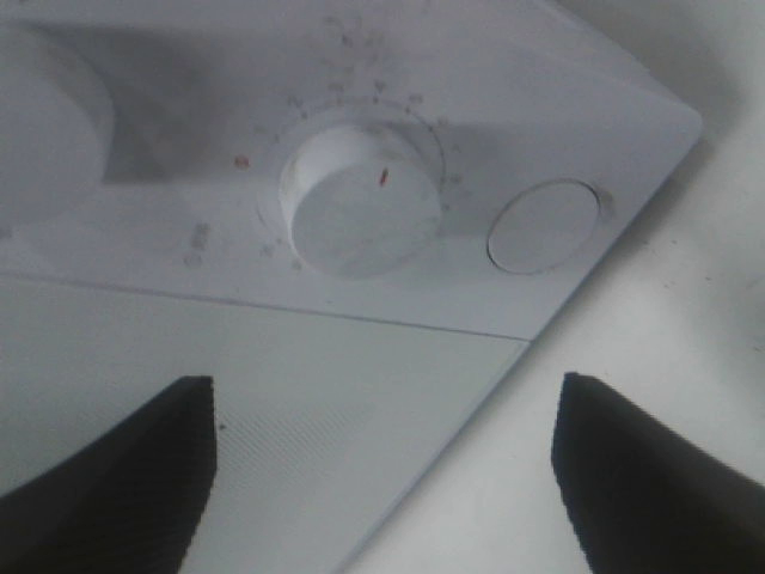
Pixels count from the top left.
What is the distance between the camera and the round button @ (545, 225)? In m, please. 0.177 m.
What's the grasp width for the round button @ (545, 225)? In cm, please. 3.5 cm.
